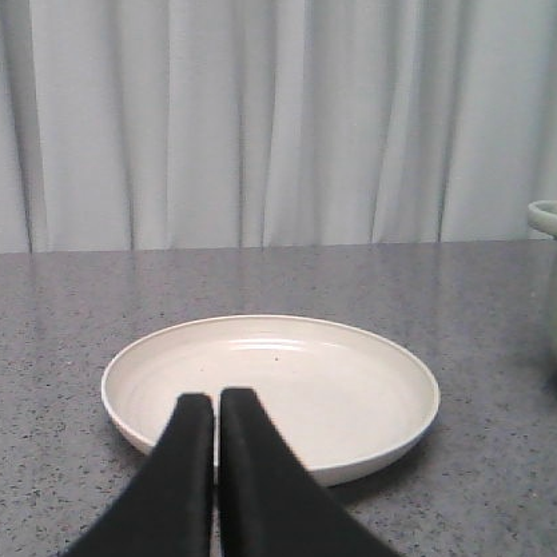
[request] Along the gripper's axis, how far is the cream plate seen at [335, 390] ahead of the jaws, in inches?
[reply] 10.4in.
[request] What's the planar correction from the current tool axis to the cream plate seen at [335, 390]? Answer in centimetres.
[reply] Right: 8.3cm / down: 15.5cm.
